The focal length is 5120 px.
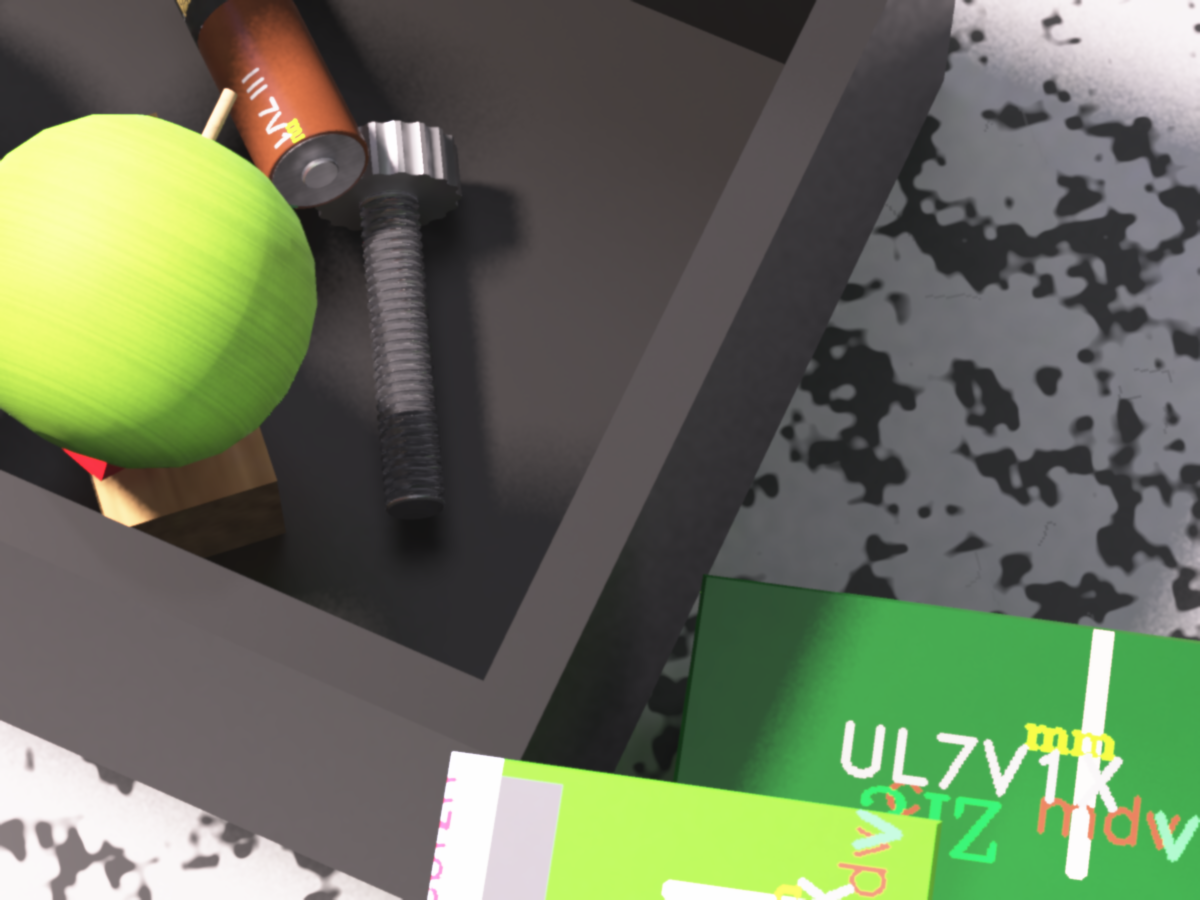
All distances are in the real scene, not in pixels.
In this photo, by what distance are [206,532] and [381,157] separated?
0.264 ft

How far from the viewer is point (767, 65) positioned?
40.57 inches

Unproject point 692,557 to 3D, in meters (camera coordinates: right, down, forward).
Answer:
(0.017, 0.020, 0.962)

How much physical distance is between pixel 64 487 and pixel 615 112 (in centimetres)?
13.4

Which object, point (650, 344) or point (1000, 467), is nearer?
point (650, 344)

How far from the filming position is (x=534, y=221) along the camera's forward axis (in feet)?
3.341

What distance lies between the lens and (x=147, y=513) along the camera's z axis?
96.6cm

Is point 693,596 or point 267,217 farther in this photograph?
point 693,596

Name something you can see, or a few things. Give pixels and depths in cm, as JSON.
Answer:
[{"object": "battery", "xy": [280, 96], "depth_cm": 98.1}]

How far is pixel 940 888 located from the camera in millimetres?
894

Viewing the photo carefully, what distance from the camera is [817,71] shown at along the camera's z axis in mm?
901

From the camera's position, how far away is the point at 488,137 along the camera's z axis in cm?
102.5

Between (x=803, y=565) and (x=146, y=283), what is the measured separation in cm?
18.2

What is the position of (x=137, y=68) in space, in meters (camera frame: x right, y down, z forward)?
(-0.093, -0.077, 1.030)

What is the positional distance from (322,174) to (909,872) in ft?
0.896

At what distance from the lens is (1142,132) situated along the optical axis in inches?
40.49

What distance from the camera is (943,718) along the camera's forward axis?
90.6 centimetres
